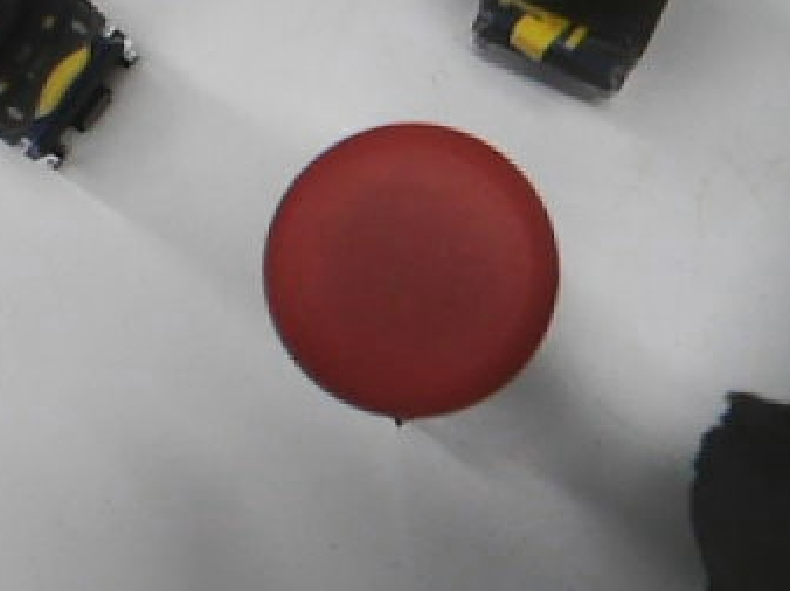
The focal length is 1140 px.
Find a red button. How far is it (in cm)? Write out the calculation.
Position in the image: (412, 269)
Opposite edges: (308, 168), (515, 374)
Size in the image = √((515 - 308)² + (374 - 168)²) = 292 px
True size ≈ 3.8 cm
Depth = focal length · true size / size in the image = 1140 · 3.8 / 292 = 14.8 cm
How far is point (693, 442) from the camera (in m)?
0.212
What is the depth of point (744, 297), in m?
0.215
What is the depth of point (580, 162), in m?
0.222
